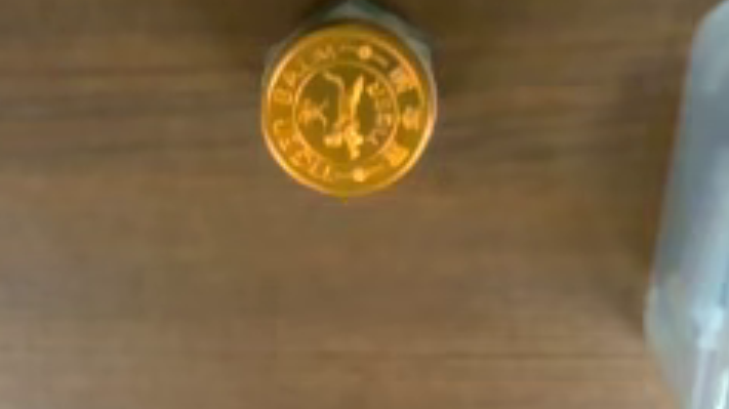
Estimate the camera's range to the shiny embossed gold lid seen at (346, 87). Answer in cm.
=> 22.2
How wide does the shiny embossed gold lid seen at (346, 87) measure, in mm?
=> 38
